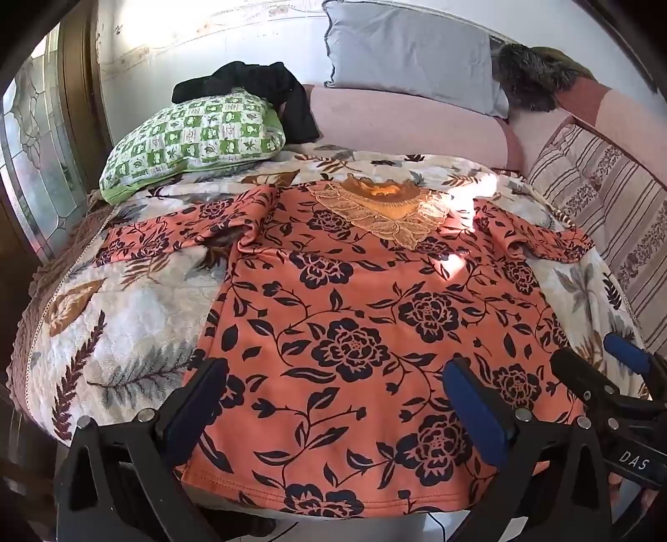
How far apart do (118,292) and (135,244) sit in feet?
0.408

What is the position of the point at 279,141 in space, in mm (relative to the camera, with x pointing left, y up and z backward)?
(125, 340, -523)

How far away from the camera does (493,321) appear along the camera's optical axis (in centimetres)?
27.3

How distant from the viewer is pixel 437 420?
0.649ft

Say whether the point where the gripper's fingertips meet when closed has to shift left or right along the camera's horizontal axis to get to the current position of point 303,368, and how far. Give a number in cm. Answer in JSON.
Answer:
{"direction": "left", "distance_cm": 2.8}

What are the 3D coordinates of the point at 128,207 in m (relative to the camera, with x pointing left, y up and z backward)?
(0.515, 0.199, -0.469)

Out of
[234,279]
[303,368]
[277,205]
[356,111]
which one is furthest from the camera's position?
[356,111]

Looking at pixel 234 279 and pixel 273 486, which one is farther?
pixel 234 279

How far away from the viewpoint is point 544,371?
8.69 inches

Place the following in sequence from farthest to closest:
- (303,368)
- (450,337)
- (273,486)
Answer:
(450,337) → (303,368) → (273,486)

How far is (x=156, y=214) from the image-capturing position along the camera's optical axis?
441mm

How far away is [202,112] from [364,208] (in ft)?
1.491

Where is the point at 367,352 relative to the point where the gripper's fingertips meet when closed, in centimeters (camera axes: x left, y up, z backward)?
(-3.4, -3.1, -11.7)

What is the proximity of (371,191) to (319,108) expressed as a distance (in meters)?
0.328

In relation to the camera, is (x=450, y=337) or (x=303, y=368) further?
(x=450, y=337)

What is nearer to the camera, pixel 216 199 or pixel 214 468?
pixel 214 468

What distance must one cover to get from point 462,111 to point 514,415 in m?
0.876

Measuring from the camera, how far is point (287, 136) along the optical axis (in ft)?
1.926

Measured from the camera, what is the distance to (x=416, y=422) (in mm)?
199

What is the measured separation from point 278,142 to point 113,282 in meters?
0.457

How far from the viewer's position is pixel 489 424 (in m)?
0.065

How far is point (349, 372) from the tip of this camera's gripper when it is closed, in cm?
11.2

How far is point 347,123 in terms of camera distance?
1.922 feet

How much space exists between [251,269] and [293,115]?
0.507 m

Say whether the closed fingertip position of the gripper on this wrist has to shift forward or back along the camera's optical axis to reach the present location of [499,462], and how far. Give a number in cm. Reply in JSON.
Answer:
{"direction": "back", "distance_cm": 7.8}

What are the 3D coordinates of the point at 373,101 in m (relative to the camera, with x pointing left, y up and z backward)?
(-0.116, 0.524, -0.578)

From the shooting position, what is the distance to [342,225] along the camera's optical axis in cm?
40.7
